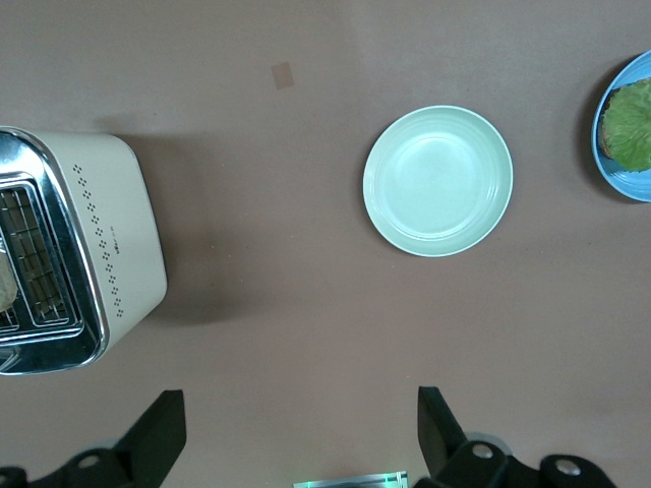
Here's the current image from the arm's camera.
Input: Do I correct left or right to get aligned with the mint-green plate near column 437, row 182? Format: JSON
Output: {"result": "right"}
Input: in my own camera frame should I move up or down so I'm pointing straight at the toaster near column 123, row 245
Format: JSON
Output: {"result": "up"}
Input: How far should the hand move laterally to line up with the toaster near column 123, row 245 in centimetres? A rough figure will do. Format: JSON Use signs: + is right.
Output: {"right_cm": -22}
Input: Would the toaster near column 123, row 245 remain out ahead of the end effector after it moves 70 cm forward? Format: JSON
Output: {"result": false}
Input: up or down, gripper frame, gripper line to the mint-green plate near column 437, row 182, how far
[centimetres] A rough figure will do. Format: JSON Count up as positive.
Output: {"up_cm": 12}
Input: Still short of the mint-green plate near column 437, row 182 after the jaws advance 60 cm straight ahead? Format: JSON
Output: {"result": false}
